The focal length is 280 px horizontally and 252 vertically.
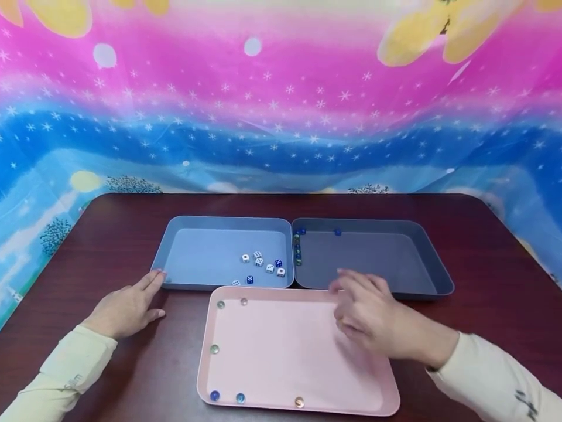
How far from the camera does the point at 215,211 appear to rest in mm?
752

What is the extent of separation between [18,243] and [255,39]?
56.8cm

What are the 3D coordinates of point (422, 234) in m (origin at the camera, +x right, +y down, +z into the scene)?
(0.288, 0.053, 0.618)

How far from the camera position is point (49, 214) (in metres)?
0.527

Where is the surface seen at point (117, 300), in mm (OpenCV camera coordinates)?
(-242, 149, 379)

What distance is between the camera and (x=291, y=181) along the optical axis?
688 millimetres

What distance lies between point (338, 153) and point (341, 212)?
0.263 m

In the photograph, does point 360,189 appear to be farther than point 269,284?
Yes

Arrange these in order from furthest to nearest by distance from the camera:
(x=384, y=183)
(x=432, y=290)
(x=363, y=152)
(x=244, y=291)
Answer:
(x=384, y=183) → (x=363, y=152) → (x=432, y=290) → (x=244, y=291)

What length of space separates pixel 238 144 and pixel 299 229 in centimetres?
24.7

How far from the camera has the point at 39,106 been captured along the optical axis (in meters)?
0.483

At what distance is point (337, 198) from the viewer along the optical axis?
2.618 ft

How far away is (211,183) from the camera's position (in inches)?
26.77

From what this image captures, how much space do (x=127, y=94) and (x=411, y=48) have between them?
46.9 centimetres

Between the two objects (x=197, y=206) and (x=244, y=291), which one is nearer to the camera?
(x=244, y=291)

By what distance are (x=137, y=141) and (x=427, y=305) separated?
2.173ft

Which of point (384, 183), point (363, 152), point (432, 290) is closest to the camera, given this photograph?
point (432, 290)

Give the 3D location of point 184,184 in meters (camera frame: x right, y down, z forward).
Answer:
(-0.247, -0.076, 0.678)

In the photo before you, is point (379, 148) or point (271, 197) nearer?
point (379, 148)

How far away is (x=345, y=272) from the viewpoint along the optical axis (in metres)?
0.424

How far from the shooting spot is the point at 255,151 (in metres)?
0.579

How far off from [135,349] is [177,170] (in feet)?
1.344

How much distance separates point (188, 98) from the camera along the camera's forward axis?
0.501 meters
